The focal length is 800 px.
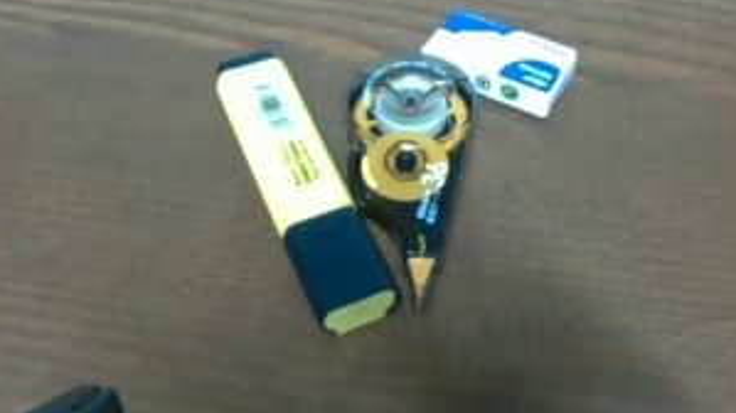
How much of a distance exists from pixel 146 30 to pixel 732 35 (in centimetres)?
24.3

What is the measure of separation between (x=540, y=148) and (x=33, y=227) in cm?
17.1

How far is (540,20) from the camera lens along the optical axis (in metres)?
0.33

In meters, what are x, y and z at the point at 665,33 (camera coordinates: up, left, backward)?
(0.074, -0.126, -0.321)

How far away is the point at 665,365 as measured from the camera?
23.2 cm

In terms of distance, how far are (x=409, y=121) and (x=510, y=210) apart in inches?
1.83

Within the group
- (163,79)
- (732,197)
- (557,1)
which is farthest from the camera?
(557,1)

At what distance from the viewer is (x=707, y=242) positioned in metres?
0.26

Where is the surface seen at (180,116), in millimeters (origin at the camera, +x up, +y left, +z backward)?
(33, 66, -303)

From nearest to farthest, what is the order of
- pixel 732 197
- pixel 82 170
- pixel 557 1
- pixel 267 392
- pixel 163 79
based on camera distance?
1. pixel 267 392
2. pixel 732 197
3. pixel 82 170
4. pixel 163 79
5. pixel 557 1

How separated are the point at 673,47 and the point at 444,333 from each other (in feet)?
0.54

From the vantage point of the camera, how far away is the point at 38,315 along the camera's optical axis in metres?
0.26

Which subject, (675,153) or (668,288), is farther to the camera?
(675,153)

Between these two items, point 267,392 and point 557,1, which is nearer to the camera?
point 267,392

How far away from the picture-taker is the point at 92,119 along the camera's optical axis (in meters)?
0.30

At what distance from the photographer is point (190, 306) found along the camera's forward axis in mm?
254

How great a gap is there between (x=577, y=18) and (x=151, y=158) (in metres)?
0.18

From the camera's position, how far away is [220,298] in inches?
10.05

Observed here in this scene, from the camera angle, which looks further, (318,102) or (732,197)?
(318,102)

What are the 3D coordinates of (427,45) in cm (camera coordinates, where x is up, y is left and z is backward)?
(6.2, -2.3, -30.3)

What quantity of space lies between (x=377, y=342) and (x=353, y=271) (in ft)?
0.07

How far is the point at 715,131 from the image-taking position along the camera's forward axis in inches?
11.32

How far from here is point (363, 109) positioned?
28.3 centimetres
